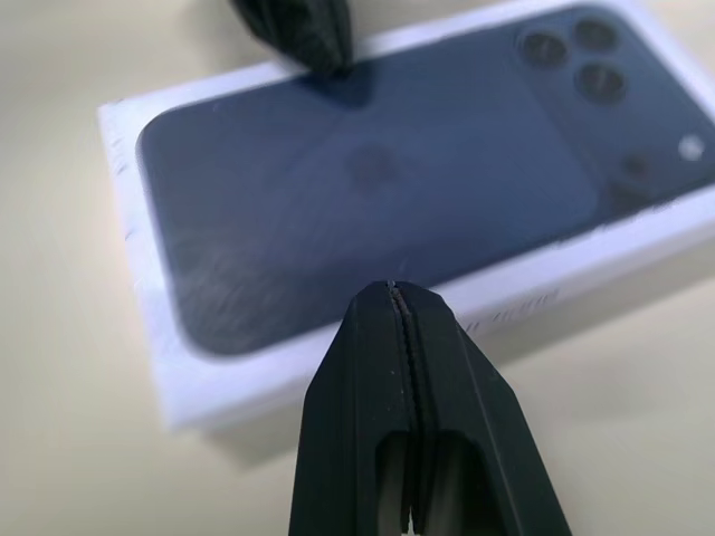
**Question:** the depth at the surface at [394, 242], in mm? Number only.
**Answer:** 109

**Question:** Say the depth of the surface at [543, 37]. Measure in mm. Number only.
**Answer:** 139

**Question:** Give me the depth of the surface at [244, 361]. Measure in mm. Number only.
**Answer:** 96

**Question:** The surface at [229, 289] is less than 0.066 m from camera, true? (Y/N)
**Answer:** N

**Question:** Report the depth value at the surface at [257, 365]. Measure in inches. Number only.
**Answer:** 4

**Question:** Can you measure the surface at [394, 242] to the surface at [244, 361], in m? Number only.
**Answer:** 0.04

